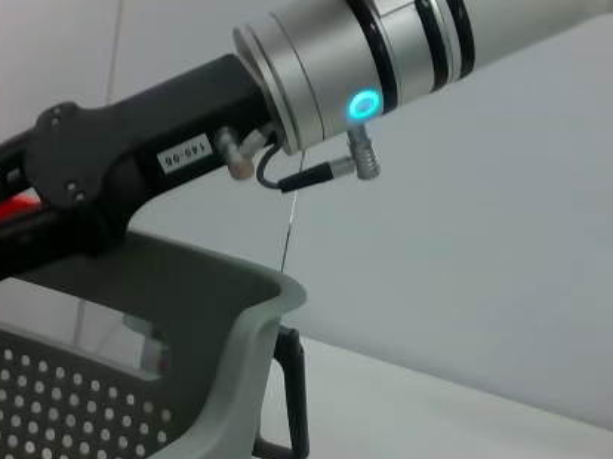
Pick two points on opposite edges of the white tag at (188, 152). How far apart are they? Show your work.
Physical size ≈ 2.3 cm
Endpoints: (160, 165), (210, 142)
Size in pixels = √((210 - 160)² + (165 - 142)²) = 55 px
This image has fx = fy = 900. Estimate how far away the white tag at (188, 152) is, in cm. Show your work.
Depth = focal length × physical size / size in pixels = 900 × 2.3 / 55 = 37.6 cm
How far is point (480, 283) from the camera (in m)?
0.897
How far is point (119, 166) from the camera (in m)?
0.371
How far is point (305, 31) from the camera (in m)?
0.382
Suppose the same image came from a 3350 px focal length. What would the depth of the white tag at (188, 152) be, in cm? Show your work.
Depth = focal length × physical size / size in pixels = 3350 × 2.3 / 55 = 140.1 cm
